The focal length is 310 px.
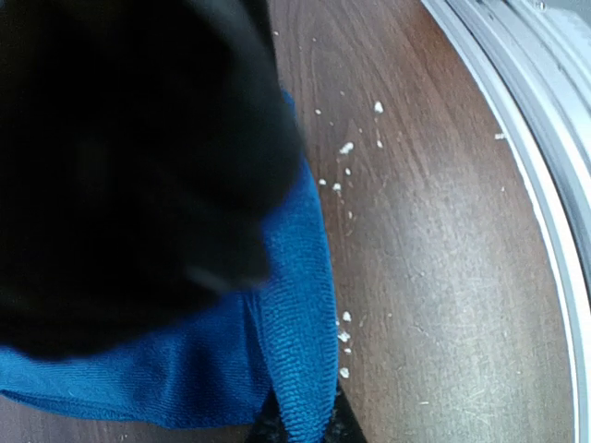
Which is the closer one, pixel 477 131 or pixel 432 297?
pixel 432 297

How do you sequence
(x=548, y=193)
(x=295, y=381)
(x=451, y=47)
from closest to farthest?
(x=295, y=381) → (x=548, y=193) → (x=451, y=47)

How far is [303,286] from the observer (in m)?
0.08

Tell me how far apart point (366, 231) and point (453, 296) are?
48mm

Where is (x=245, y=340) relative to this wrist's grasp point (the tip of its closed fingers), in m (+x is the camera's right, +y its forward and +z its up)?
(-0.025, 0.028, 0.008)

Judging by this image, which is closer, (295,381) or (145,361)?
(295,381)

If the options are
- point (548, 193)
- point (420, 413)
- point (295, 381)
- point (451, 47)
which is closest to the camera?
point (295, 381)

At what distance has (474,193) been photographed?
13.2 cm

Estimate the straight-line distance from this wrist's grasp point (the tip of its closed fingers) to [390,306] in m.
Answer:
0.05

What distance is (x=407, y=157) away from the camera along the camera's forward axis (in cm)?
14.4

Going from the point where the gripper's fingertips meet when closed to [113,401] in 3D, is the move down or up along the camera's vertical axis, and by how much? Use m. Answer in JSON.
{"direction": "down", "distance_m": 0.026}

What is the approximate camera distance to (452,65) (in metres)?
0.16

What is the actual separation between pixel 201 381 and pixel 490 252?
137 millimetres

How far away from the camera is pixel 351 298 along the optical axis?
125mm

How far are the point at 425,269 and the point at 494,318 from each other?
3.8cm

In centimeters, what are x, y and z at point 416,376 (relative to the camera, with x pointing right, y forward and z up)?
(4.6, 11.0, -5.8)

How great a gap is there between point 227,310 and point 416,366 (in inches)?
3.21

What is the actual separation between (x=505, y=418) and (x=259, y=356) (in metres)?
0.11

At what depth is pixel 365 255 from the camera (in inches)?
5.15

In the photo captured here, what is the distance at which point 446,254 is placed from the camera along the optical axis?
4.92 inches

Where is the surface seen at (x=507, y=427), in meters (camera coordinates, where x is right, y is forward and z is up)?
(0.086, 0.094, -0.083)

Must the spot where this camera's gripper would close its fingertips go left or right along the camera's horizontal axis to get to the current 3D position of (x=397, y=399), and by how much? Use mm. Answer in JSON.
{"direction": "right", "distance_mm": 36}

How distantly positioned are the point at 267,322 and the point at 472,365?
0.292ft

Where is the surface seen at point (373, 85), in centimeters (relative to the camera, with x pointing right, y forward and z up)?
(4.0, 16.3, 8.4)

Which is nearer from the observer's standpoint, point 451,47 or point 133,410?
point 133,410

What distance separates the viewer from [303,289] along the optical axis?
8.4 centimetres

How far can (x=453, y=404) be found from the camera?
0.338 ft
